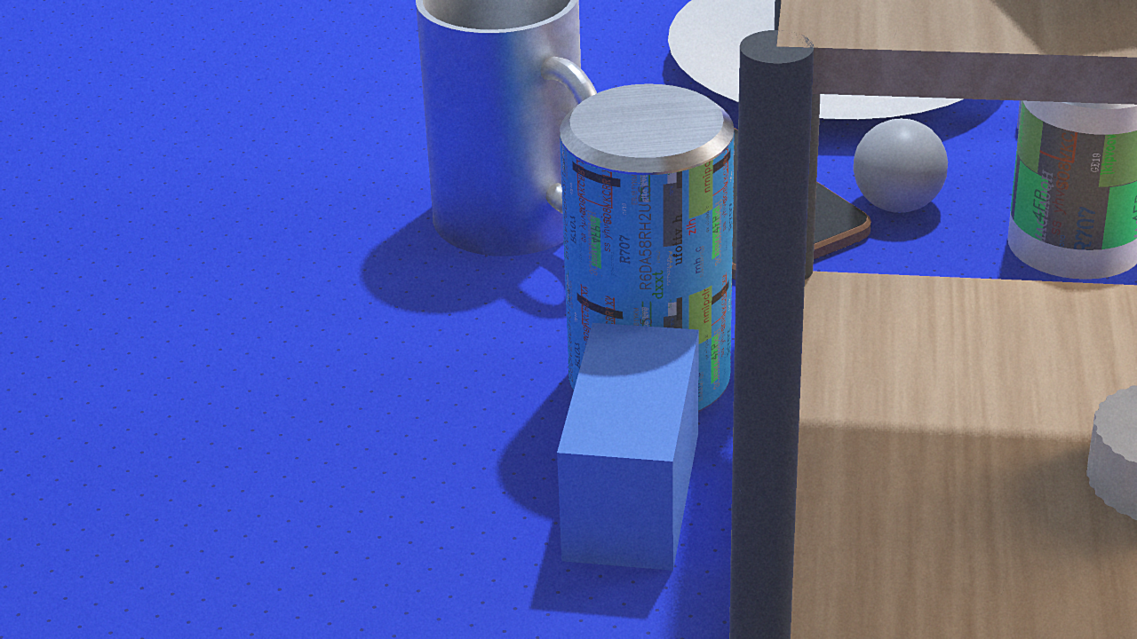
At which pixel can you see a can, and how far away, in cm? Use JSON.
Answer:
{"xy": [649, 220], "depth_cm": 76.7}

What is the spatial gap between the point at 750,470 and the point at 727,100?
462 millimetres

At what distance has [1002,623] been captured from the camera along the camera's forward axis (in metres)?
0.70

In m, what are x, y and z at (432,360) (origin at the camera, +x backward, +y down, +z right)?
(-0.867, 0.017, -0.057)

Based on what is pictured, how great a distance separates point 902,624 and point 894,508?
6.2 cm

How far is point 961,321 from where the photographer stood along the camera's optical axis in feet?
2.80

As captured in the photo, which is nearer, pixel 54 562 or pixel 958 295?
pixel 54 562

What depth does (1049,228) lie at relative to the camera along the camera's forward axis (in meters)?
0.90

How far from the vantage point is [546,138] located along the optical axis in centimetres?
90.6

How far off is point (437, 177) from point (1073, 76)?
0.43 meters

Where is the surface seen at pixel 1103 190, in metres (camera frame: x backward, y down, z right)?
(-0.877, -0.055, 0.227)

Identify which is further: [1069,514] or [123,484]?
[123,484]

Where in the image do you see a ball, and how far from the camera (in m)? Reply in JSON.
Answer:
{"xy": [900, 165], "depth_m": 0.925}

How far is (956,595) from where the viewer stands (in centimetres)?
71.6

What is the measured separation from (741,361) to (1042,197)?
339 millimetres

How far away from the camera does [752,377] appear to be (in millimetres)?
596

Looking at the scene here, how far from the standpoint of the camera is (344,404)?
2.765 ft

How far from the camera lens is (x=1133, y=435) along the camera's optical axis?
0.75m

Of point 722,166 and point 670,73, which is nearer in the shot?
point 722,166
